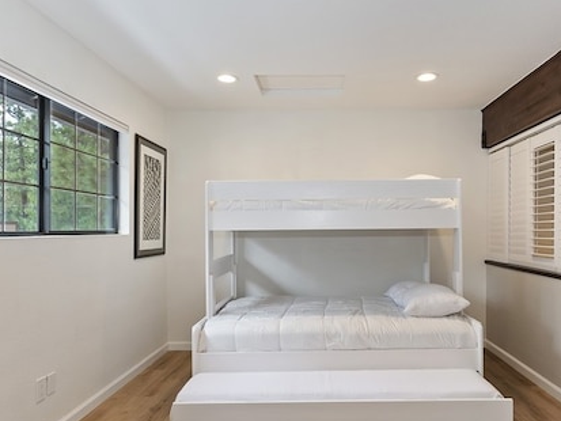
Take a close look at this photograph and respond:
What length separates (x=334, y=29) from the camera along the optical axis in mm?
2406

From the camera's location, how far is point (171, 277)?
4.07 meters

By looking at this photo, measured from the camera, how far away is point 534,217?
117 inches

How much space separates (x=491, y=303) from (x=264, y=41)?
2977mm

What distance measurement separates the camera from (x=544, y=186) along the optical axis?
292 centimetres

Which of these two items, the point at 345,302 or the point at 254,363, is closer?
the point at 254,363

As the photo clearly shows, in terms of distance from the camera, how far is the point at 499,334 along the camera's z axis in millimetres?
3468

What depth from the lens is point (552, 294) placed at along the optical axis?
2636 mm

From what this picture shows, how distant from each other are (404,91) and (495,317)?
85.9 inches

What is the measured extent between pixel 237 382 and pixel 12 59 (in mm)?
1998

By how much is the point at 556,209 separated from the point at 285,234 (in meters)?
2.26

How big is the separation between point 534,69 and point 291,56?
5.75 feet

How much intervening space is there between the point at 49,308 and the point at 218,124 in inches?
91.1

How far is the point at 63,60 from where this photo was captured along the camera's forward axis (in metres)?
2.59

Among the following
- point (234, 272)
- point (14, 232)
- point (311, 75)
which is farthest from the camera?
point (234, 272)

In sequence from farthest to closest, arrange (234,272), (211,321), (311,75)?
(234,272) > (311,75) > (211,321)

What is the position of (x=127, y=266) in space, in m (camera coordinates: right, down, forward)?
(-1.16, 0.44, 3.27)

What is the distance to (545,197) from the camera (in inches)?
113

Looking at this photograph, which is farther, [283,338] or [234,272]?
[234,272]

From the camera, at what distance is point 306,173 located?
3.99 m

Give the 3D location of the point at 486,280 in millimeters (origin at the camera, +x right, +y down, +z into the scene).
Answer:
(1973, 667, 3706)

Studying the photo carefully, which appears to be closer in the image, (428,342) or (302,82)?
(428,342)

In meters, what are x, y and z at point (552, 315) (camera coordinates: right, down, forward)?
(1.88, 0.73, 2.63)
